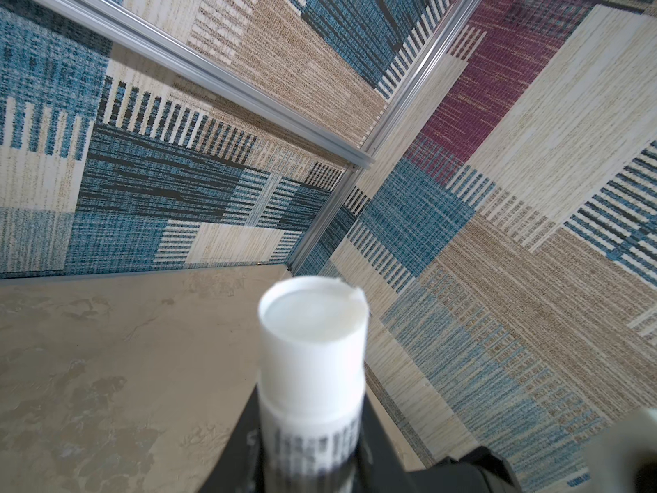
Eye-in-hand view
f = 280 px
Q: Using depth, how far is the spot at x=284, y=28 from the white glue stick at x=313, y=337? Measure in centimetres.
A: They're about 49.7 centimetres apart.
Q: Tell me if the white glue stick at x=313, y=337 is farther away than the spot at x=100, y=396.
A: no
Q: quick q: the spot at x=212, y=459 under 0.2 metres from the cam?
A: no
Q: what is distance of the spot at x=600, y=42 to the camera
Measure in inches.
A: Roughly 19.4 inches from the viewpoint.
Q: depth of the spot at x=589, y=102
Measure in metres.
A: The spot at x=589, y=102 sits about 0.503 metres away.
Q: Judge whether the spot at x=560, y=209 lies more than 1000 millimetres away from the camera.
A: no
